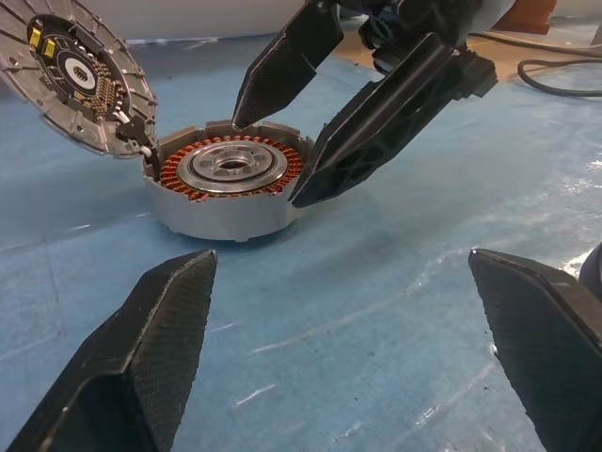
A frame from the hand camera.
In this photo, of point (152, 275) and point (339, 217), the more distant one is point (339, 217).
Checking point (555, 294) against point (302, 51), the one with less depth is point (555, 294).
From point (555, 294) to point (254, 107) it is 162 mm.
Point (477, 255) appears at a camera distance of 97 mm.
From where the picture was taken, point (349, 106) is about 139 mm away.
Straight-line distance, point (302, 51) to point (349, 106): 61 mm.
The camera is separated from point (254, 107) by 193 mm.
